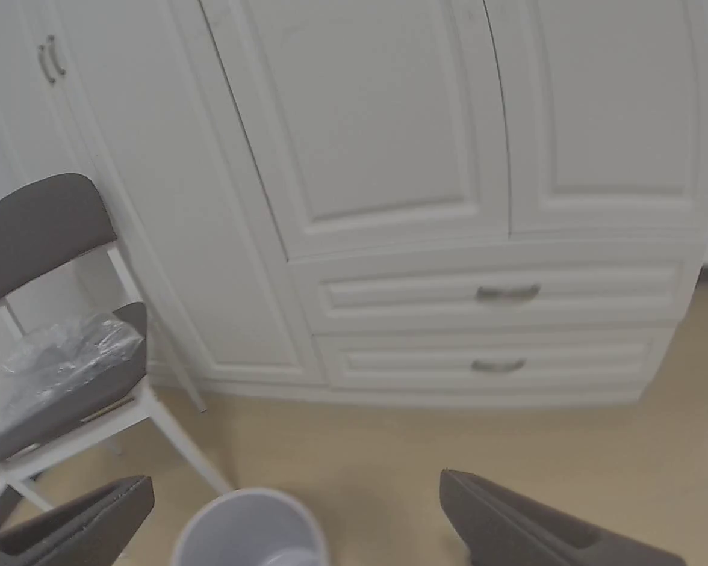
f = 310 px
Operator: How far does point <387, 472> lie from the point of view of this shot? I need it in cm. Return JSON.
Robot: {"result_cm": 61.9}
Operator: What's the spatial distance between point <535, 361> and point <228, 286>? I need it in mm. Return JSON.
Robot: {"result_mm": 682}
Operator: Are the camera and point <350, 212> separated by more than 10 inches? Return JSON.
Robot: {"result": true}
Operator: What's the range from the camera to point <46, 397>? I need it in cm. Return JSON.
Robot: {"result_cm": 30.8}
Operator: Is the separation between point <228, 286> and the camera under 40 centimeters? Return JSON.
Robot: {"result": false}
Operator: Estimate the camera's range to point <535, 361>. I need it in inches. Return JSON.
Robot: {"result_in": 24.1}
